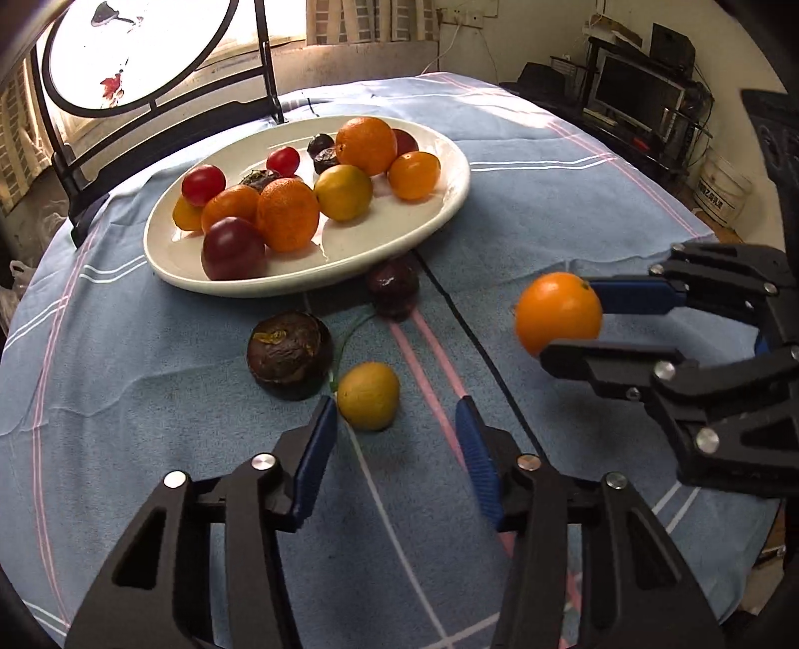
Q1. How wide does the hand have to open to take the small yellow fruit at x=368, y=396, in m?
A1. around 0.025 meters

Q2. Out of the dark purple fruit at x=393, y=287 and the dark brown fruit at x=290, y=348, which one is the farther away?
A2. the dark purple fruit

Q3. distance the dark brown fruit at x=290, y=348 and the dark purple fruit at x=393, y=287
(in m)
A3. around 0.055 meters

